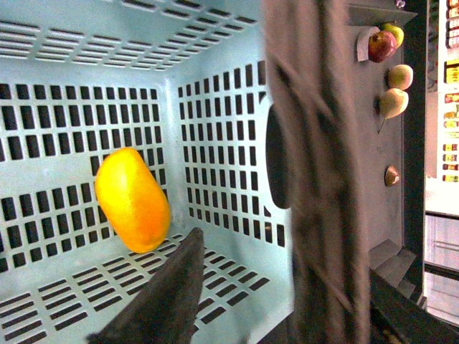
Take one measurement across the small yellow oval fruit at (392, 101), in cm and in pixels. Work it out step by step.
True span ≈ 7.5 cm
Opposite edges: (383, 94), (402, 110)
Span in pixels = √((402 − 383)² + (110 − 94)²) = 25 px
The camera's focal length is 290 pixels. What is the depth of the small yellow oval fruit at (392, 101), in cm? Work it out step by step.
Distance from the camera = focal length × true span / span in pixels = 290 × 7.5 / 25 = 87.0 cm
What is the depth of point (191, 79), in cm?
33.4
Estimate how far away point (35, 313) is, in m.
0.25
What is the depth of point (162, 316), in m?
0.07
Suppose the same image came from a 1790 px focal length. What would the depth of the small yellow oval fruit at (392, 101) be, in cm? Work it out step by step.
Distance from the camera = focal length × true span / span in pixels = 1790 × 7.5 / 25 = 537.0 cm
